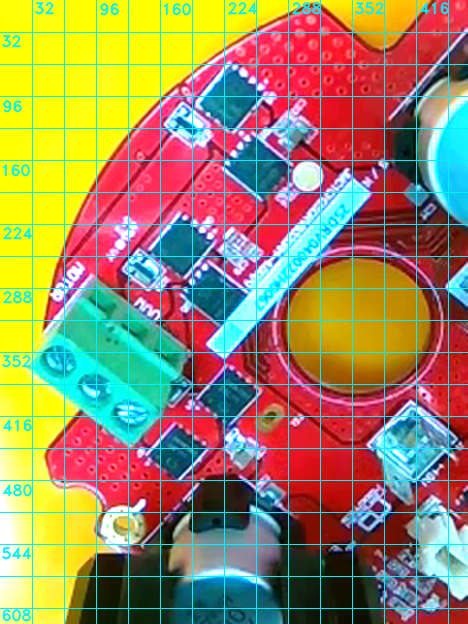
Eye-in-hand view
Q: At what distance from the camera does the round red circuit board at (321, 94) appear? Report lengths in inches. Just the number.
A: 3.6
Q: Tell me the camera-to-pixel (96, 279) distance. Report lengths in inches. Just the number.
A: 3.9
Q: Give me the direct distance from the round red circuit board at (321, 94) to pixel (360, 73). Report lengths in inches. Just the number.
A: 0.2
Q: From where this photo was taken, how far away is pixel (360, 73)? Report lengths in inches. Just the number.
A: 3.6
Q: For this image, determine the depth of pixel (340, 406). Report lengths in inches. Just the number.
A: 4.2
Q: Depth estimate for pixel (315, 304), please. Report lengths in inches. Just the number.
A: 4.2
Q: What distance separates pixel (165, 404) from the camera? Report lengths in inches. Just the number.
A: 3.9
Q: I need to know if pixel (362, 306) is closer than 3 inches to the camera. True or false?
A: False
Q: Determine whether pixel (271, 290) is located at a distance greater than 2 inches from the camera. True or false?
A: True
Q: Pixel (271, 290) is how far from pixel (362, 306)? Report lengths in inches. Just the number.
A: 0.6
